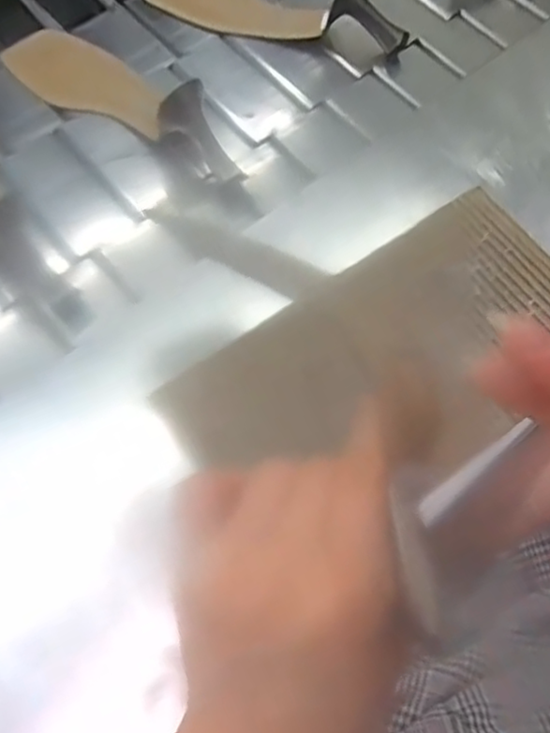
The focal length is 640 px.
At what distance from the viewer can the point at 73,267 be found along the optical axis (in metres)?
0.522

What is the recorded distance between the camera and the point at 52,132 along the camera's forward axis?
569 millimetres

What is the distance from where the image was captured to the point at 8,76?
592mm

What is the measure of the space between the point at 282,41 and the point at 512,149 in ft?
0.819

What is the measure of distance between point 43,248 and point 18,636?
29.9cm

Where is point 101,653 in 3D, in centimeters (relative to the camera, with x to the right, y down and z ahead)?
(-10.1, 16.8, 37.0)

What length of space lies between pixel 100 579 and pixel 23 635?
2.01 inches

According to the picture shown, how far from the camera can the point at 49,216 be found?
0.536 m

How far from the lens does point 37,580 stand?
0.381 metres

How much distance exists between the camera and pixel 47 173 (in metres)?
0.552

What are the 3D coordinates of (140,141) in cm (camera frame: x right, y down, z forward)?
(-11.9, -19.8, 57.2)

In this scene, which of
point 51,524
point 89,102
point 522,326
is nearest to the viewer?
point 522,326

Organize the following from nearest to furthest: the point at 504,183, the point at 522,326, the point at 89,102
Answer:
1. the point at 522,326
2. the point at 504,183
3. the point at 89,102

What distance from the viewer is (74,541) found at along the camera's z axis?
400 mm

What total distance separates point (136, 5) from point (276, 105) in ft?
0.618

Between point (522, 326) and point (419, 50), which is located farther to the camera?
point (419, 50)

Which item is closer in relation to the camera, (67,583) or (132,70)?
(67,583)

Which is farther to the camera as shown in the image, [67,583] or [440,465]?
[67,583]

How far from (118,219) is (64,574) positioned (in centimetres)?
29.8

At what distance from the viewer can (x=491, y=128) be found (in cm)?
54.6

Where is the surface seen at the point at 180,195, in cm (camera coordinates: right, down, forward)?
(-8.2, -14.8, 56.0)

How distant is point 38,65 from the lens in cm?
58.9

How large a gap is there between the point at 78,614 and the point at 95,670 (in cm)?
3.3
